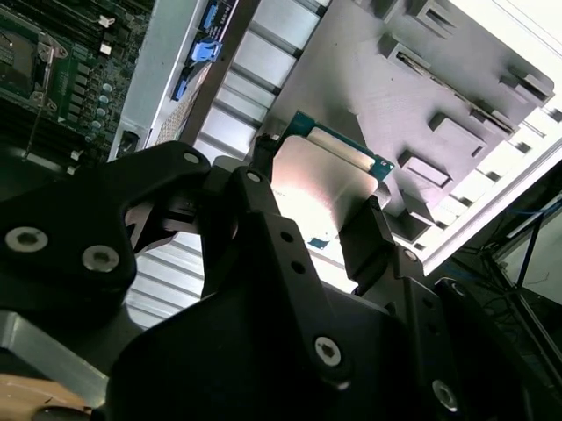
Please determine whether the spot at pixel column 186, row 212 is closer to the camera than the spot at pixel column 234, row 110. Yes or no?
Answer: yes
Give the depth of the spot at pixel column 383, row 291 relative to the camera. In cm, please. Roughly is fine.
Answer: approximately 11 cm
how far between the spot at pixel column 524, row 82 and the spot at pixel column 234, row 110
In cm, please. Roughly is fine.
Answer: approximately 26 cm
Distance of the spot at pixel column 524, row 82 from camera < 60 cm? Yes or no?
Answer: yes
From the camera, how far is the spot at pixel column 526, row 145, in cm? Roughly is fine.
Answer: approximately 36 cm
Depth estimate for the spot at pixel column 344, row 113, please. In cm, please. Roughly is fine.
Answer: approximately 34 cm
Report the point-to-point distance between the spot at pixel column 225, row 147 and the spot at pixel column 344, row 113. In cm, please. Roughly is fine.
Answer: approximately 13 cm
